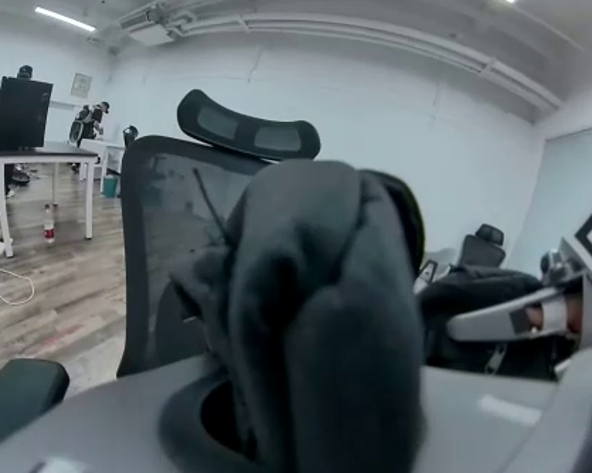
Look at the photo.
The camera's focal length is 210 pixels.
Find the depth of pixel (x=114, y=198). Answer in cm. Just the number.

247.4

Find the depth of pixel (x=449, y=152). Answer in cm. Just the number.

215.0

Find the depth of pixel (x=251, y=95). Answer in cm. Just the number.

264.2

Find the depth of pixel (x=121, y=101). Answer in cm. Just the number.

328.2

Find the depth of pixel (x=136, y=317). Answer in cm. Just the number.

33.2

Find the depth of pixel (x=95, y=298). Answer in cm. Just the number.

94.9

